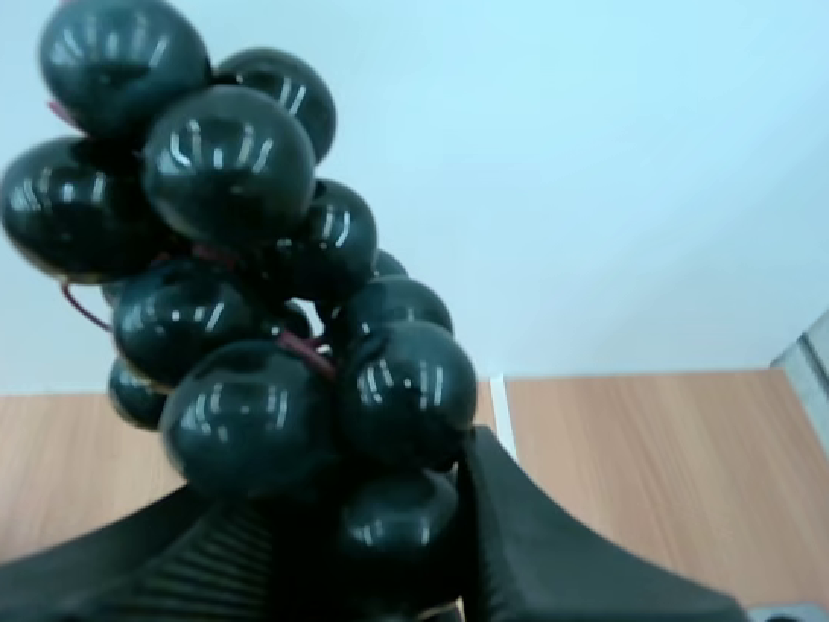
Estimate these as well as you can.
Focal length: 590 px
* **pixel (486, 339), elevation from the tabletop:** 56 mm
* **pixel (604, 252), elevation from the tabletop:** 157 mm
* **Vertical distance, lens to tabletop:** 433 mm
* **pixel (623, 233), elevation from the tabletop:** 176 mm
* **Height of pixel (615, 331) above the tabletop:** 62 mm
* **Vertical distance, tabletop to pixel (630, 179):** 221 mm
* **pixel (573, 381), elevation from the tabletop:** 0 mm
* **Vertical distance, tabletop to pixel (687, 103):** 273 mm
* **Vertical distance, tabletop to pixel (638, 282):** 124 mm
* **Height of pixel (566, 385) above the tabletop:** 0 mm
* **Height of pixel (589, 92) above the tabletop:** 277 mm
